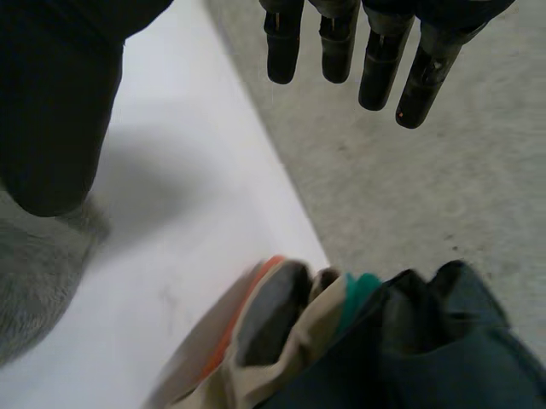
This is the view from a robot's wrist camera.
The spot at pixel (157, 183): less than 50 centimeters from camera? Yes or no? Yes.
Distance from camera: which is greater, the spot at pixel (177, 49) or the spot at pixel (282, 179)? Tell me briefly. The spot at pixel (282, 179) is the farther one.
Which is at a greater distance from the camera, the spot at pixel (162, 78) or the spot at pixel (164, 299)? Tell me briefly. The spot at pixel (162, 78) lies farther out.
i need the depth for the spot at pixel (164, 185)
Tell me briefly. Its depth is about 28 centimeters.
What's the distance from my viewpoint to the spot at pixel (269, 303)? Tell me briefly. Roughly 25 centimeters.
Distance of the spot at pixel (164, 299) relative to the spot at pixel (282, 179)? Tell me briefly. 36 centimeters
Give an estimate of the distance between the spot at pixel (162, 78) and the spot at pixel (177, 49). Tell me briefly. My estimate is 7 centimeters.
